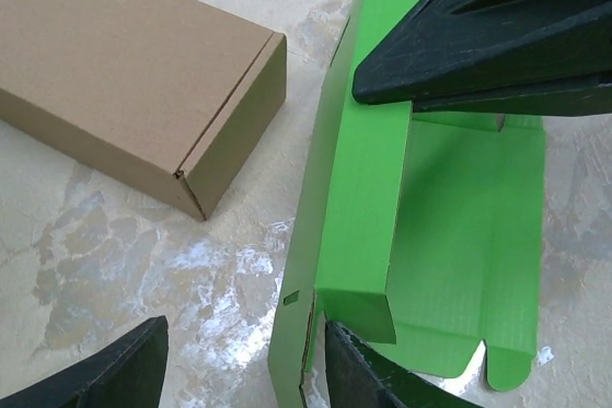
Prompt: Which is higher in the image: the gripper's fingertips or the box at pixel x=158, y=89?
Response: the box at pixel x=158, y=89

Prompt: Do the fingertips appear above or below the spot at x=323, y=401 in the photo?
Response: above

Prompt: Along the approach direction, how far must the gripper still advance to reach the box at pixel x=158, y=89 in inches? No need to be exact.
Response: 5 in

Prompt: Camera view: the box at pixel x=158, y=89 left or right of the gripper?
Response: left

